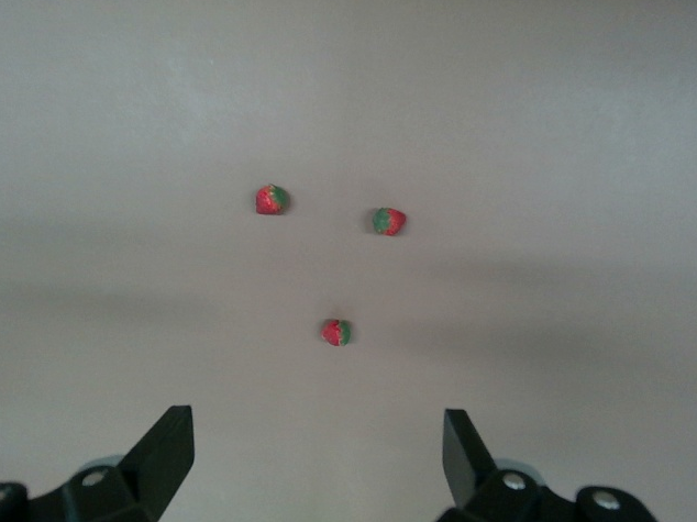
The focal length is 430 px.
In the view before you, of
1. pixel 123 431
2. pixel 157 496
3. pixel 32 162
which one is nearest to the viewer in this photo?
pixel 157 496

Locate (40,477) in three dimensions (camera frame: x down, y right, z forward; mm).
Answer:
(305, -434, 595)

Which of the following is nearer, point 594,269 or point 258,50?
point 258,50

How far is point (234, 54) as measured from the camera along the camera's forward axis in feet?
1.515

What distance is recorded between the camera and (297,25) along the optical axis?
1.486ft

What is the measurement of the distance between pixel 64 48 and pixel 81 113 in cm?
6.9

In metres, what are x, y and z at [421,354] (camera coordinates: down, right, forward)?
(0.117, 0.092, 0.534)

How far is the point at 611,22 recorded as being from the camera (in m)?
0.441

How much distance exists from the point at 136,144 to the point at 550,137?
46.8 cm

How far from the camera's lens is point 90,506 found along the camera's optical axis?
0.096 m

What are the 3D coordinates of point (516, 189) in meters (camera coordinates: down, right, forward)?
(-0.082, 0.191, 0.484)

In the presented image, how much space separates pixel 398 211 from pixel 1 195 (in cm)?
47.4

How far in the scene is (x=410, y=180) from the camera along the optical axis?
19.13 inches

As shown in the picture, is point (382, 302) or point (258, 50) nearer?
point (258, 50)

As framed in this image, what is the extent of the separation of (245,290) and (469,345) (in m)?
0.286

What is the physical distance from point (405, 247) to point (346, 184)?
0.101 m

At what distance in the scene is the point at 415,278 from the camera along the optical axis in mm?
512

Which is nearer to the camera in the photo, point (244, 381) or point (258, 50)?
point (258, 50)

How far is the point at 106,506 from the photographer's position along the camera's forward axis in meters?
0.097

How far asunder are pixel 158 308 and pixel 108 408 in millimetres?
166

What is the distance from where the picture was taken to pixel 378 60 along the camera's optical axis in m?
0.458

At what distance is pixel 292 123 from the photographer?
476 millimetres

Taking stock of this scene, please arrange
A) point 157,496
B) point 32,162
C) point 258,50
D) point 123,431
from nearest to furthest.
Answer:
point 157,496 < point 258,50 < point 32,162 < point 123,431
